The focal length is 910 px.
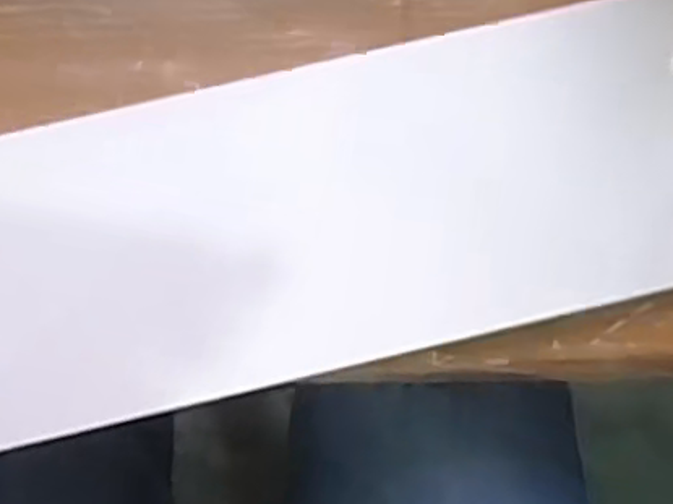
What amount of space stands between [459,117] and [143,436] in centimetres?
22.6

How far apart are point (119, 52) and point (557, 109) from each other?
0.19 meters

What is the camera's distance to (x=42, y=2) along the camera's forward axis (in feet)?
1.29

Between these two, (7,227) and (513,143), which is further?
(513,143)

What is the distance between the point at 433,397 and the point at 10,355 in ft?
0.68

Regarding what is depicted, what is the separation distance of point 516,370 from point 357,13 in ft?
0.57

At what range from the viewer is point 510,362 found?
1.334 ft

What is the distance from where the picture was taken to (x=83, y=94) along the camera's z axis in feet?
1.29

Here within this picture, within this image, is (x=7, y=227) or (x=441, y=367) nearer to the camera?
(x=7, y=227)

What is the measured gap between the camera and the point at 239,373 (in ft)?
1.21

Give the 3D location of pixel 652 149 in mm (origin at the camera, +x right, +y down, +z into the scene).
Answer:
(131, -45, 423)

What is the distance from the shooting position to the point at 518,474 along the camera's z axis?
0.47 meters

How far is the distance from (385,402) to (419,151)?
13.0 centimetres

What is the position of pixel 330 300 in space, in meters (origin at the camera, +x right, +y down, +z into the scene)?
(-0.004, 0.020, 0.383)

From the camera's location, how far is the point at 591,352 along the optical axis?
1.362ft

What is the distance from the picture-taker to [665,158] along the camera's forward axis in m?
0.42

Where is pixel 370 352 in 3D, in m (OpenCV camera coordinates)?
(0.012, 0.040, 0.380)

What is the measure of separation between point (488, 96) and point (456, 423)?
15.7cm

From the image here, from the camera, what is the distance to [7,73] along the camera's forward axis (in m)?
0.39

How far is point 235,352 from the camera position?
1.216 feet
